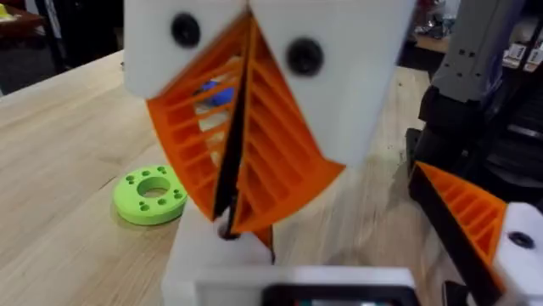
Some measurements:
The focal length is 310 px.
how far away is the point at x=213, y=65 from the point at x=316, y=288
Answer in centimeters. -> 9.0
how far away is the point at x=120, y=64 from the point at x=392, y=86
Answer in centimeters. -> 65.0
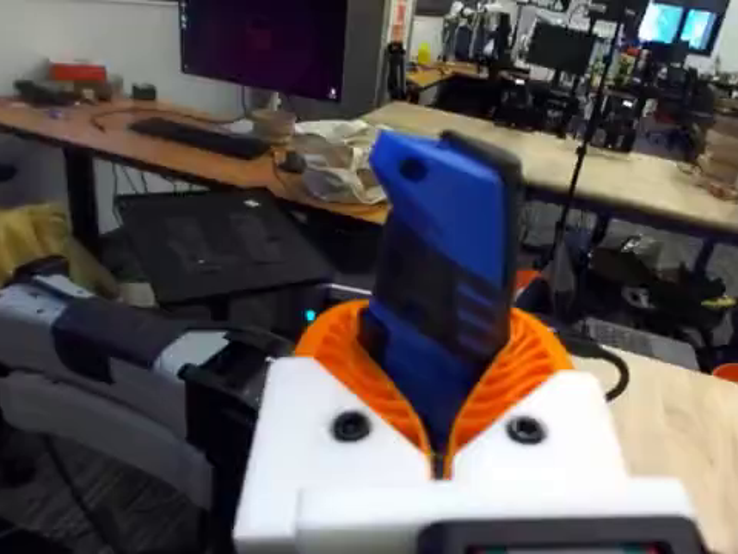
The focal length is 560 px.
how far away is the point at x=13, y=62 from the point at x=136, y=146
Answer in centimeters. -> 57.5
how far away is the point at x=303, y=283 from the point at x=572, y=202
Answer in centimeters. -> 130.5
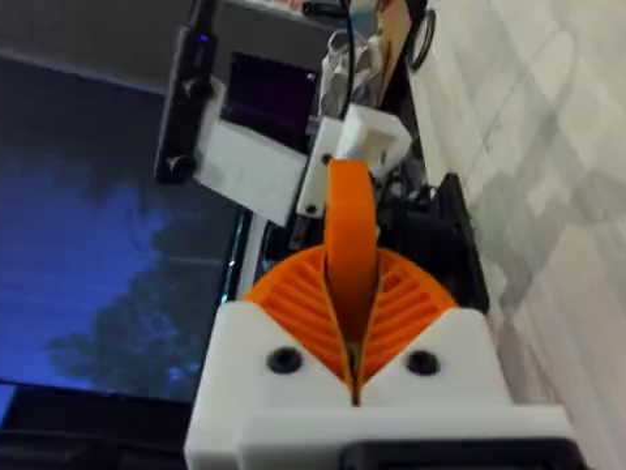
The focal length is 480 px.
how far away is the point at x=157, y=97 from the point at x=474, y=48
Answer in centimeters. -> 304.8
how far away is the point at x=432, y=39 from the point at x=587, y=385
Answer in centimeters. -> 63.4
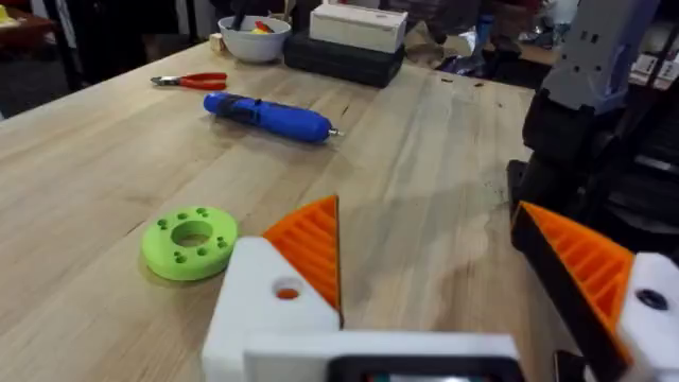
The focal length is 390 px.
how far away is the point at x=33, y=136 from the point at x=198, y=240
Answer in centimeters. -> 32.8
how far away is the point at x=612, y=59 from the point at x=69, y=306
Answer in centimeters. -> 51.8
